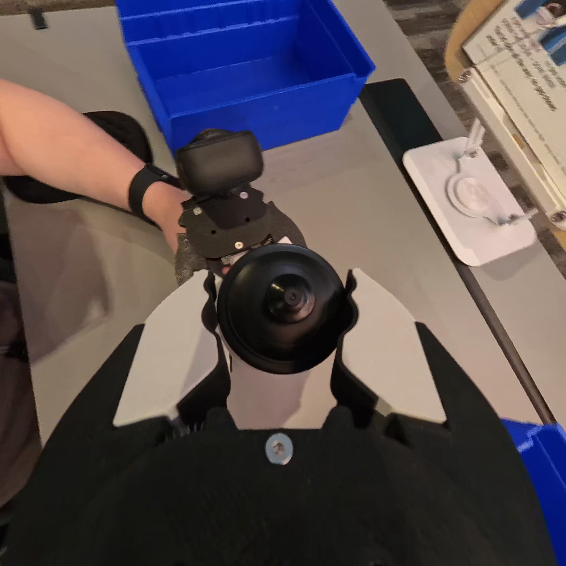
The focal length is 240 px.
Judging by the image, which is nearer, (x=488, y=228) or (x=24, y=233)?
(x=24, y=233)

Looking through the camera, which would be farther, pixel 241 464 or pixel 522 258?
pixel 522 258

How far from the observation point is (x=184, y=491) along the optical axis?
44mm

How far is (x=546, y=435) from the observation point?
234mm

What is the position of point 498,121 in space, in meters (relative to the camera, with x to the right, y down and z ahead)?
(0.238, -0.177, 0.261)

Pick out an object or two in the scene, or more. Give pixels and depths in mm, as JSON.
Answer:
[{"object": "white tray", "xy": [468, 199], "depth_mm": 397}, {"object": "lid", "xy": [245, 321], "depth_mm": 106}, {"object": "black mat", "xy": [395, 113], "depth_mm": 444}, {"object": "blue bin", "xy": [245, 70], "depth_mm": 424}]

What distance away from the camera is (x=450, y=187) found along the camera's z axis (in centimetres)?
40.2

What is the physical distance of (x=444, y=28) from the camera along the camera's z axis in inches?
69.53

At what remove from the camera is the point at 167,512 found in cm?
4.2

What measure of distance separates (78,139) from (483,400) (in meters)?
0.375

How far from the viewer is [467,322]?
351mm

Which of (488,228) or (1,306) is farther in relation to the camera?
(488,228)

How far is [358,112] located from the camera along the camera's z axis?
1.421 feet

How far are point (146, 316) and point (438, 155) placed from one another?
53.9cm

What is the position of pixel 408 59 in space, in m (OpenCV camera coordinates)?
(0.258, -0.459, 0.488)

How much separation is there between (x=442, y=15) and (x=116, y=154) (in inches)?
111.22

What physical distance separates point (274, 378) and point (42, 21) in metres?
0.693

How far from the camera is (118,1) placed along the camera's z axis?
0.307 metres
